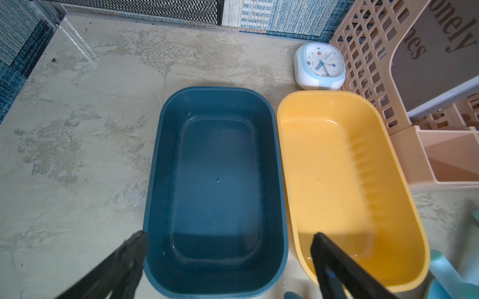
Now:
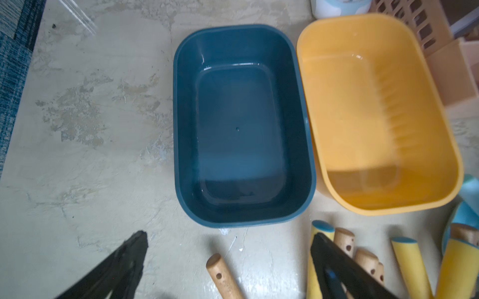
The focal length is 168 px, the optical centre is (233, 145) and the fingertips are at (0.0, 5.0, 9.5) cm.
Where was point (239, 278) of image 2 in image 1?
out of view
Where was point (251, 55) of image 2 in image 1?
[237, 111]
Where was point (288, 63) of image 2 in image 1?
[268, 124]
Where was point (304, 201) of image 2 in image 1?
[277, 270]
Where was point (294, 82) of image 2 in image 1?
[272, 142]
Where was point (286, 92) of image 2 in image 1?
[266, 150]
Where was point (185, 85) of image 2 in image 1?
[170, 131]
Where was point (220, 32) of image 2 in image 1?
[209, 90]
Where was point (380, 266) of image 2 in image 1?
out of view
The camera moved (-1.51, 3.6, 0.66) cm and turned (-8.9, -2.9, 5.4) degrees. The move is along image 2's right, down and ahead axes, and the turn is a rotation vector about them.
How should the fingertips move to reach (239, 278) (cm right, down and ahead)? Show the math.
Match in image 1: out of view, so can't triangulate
Estimated depth ≈ 23.2 cm
Right of the camera ≈ 0.8 cm
Down from the camera ≈ 17.3 cm
Offset = (right, down, depth) - fingertips = (0.8, 17.3, 23.2) - (0.0, 5.0, 9.5) = (0.8, 12.3, 13.7) cm
Between the fingers? no
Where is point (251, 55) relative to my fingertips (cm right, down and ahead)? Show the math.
Match in image 1: (237, 111)
Lens distortion: small, but non-square pixels can throw off triangulation
Estimated depth ≈ 27.0 cm
Right of the camera ≈ 2.9 cm
Down from the camera ≈ -13.6 cm
Offset = (right, down, depth) - fingertips = (2.9, -13.6, 27.0) - (0.0, 5.0, 9.5) = (2.9, -18.6, 17.5) cm
Between the fingers? no
